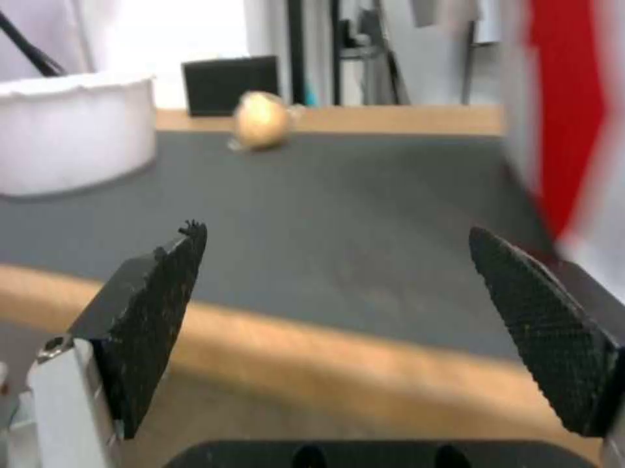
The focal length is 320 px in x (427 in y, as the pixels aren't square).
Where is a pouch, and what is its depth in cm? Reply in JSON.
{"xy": [261, 122], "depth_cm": 46.7}
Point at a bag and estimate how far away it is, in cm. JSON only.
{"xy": [573, 124], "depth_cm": 17.5}
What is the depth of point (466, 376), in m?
0.165
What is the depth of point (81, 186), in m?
0.386
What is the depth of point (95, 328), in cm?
7.3
